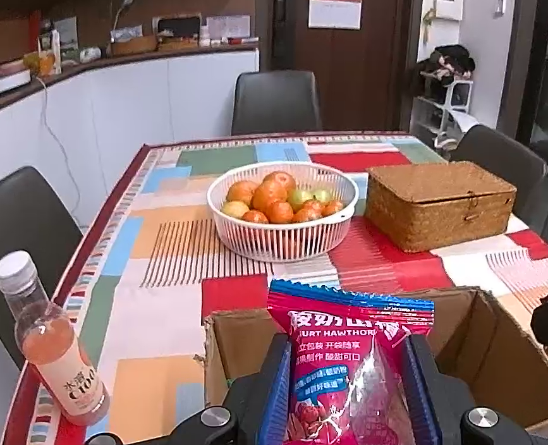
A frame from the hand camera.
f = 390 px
Operator: Is the point at 152,304 in front of the point at 115,80, as seen from the camera?
Robot: yes
Operator: Is the point at 450,311 in front of the point at 16,193, as seen from the camera?
Robot: yes
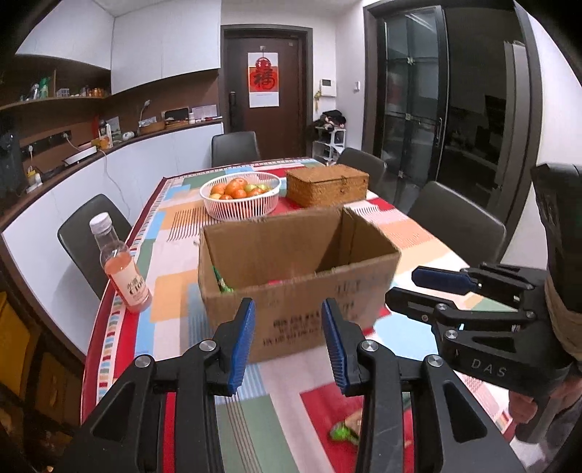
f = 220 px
Operator: Is the point at 234,214 in front of the point at 355,313, as seen from the camera?
Robot: no
Operator: Is the point at 449,229 in front of the point at 205,63, as seen from the camera?
Robot: yes
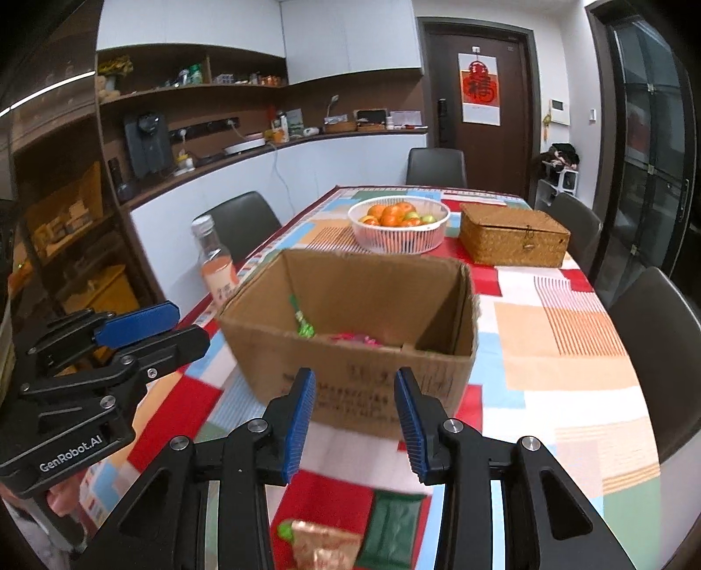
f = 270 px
Operator: Is the point at 490,98 in front of the point at 391,498, as seen from the camera?
Robot: no
Operator: Is the point at 153,154 in front of the point at 543,180, as seen from the camera?
Robot: yes
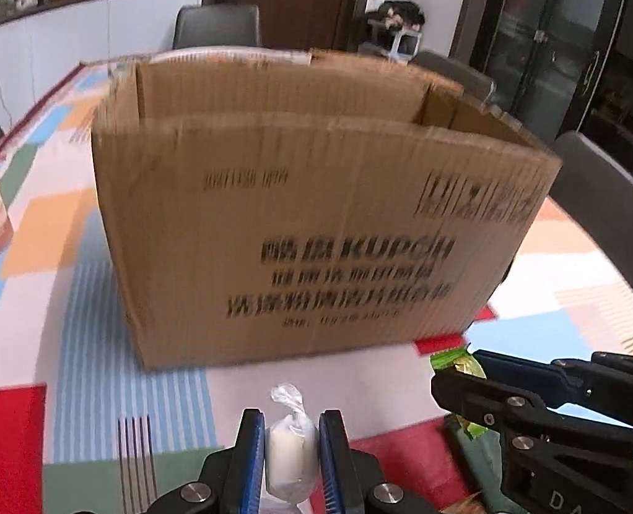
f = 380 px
Operator: Is the point at 388,440 in front of the point at 212,93, as seen from the camera?
Robot: yes
Operator: Is the point at 196,26 in front of the point at 303,12, as seen from the camera?
Robot: yes
